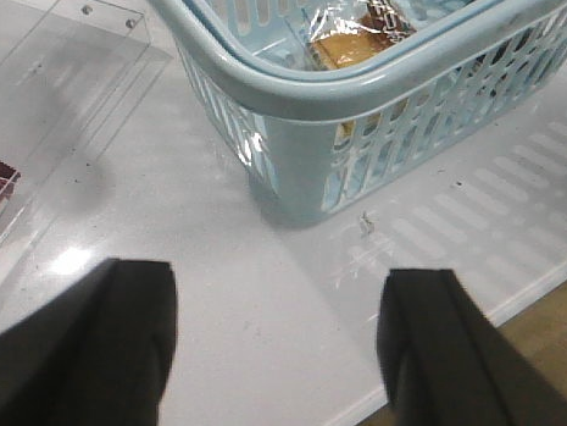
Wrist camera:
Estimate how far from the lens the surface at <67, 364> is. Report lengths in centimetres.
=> Roughly 8.7 cm from the viewpoint.
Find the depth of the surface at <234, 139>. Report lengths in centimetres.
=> Roughly 42.5 cm.
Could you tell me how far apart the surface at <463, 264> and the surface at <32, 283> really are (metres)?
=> Looks like 0.293 m.
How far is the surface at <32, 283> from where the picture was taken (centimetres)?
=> Roughly 41.2 cm.
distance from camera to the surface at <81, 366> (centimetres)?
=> It's roughly 8.9 cm from the lens.
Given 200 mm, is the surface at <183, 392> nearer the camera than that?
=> no
